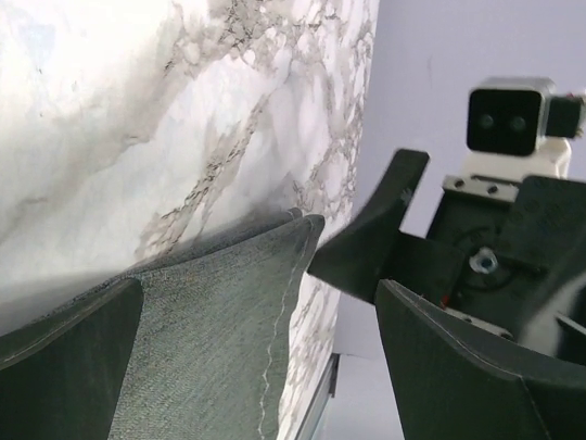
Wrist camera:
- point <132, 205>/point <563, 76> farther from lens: Point <563, 76>.
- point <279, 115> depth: 26.9 cm.
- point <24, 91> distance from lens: 9.9 cm.
